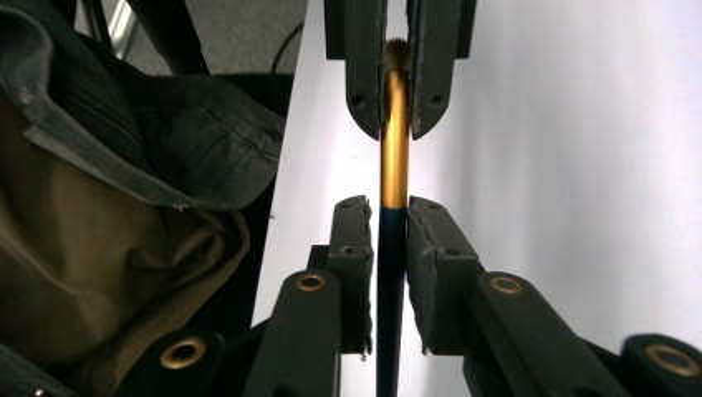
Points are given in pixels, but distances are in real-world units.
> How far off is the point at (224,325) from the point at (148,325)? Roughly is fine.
Approximately 6 cm
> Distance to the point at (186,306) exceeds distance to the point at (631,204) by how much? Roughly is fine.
Approximately 12 cm
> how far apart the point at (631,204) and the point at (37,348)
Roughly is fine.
Approximately 37 cm
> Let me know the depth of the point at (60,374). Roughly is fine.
Approximately 26 cm
